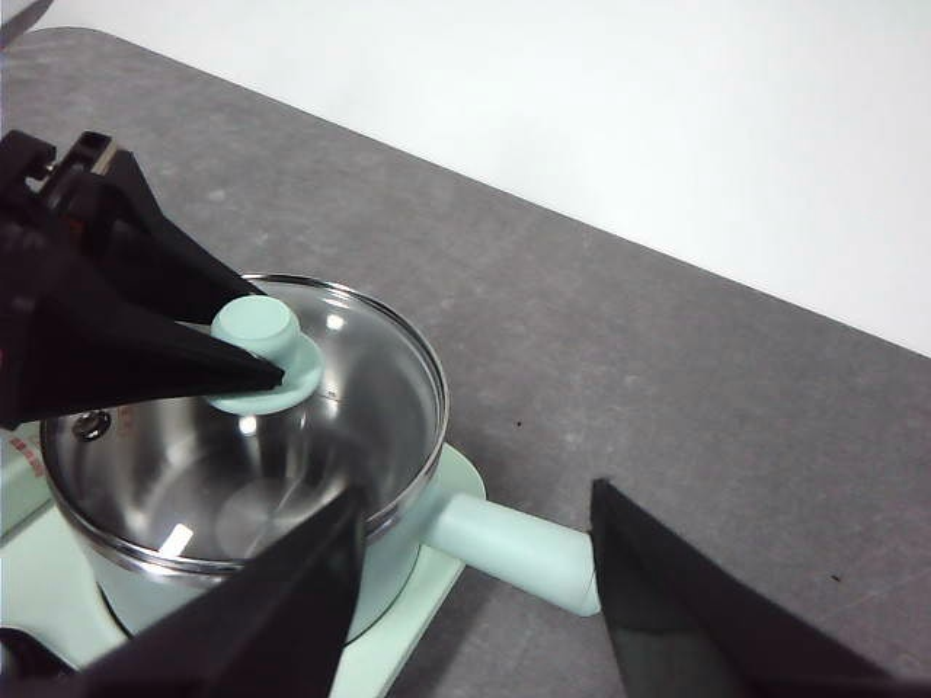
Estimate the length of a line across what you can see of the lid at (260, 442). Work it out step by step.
Real span ≈ 15.2 cm
Edge pixels: (115, 545), (416, 332)
Apparent span = sqrt((416 - 115)^2 + (545 - 332)^2) = 369 px
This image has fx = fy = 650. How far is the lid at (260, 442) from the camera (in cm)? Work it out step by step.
Depth = focal length * real span / apparent span = 650 * 15.2 / 369 = 26.8 cm
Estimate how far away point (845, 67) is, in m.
0.525
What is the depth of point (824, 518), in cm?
46.0
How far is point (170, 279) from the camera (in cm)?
25.7
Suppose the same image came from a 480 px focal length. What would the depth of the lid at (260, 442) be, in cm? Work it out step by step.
Depth = focal length * real span / apparent span = 480 * 15.2 / 369 = 19.8 cm
